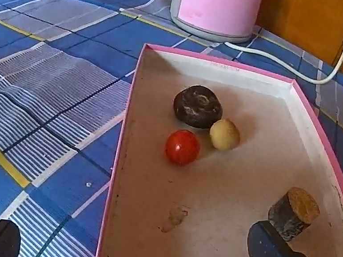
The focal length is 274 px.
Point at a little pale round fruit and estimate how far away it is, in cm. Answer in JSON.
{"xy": [224, 134], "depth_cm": 20.9}
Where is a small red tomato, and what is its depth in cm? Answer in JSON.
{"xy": [182, 147], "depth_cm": 19.7}
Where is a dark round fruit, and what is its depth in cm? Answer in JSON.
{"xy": [198, 106], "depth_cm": 22.7}
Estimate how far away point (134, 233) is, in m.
0.165
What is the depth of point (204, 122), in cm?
22.7
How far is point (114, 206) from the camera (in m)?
0.176
